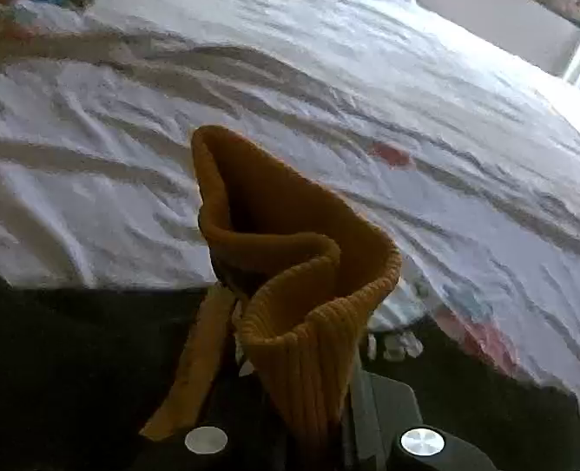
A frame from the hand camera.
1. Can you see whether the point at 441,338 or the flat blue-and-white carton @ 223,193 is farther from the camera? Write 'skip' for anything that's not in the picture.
skip
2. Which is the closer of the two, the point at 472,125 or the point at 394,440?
point at 394,440
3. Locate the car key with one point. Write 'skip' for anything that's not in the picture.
skip
